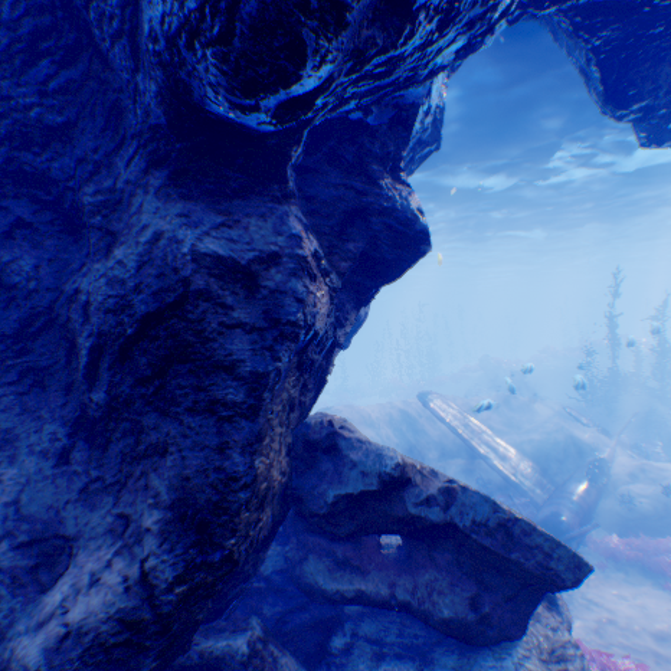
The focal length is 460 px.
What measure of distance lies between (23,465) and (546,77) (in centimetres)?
1368

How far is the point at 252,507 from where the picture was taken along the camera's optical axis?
3619mm

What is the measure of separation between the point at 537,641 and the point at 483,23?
6429 mm

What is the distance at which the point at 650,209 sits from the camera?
89.8 feet

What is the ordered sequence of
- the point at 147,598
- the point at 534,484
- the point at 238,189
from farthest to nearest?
1. the point at 534,484
2. the point at 238,189
3. the point at 147,598

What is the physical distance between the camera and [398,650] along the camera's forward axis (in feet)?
15.8

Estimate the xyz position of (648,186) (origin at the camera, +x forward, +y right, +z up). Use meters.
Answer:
(22.30, 15.82, 7.47)

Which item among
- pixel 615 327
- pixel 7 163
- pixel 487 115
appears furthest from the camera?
pixel 615 327

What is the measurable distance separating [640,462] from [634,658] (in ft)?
31.7

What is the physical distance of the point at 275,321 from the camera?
3891 mm

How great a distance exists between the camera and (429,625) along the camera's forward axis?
488 cm

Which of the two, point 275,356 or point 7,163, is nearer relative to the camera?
point 275,356

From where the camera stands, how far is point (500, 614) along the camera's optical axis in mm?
4586

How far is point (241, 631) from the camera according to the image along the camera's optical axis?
450cm

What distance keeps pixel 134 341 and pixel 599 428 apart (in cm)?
2136

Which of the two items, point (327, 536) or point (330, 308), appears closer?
point (330, 308)

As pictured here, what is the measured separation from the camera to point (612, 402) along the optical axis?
77.5 feet

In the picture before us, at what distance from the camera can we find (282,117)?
343 centimetres

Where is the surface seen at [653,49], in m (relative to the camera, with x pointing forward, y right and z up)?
(5.91, 4.18, 3.73)

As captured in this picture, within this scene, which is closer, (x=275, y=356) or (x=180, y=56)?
(x=180, y=56)

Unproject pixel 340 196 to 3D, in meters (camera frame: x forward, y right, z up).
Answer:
(5.18, 0.08, 1.51)

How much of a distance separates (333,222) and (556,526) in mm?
11896

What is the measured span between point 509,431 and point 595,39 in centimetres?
1695
